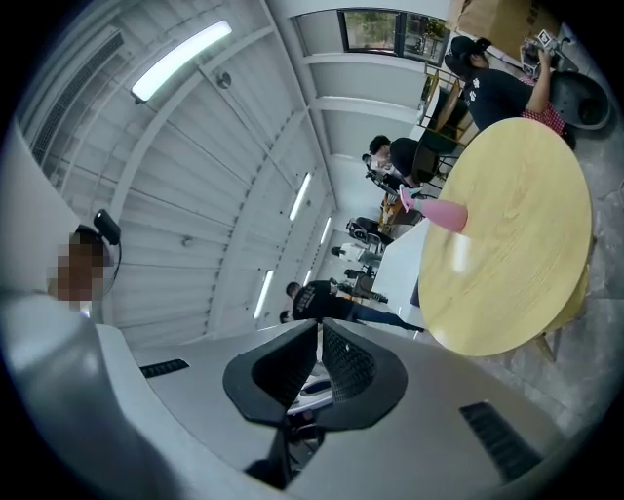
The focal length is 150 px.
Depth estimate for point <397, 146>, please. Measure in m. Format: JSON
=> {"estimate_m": 1.313}
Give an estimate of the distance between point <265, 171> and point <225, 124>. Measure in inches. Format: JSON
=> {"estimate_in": 36.0}
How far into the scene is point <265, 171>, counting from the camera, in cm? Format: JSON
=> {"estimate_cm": 212.2}
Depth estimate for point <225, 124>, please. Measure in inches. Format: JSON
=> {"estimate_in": 51.1}
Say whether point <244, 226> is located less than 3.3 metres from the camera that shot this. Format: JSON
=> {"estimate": true}
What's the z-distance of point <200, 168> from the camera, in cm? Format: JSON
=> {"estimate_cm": 128.1}
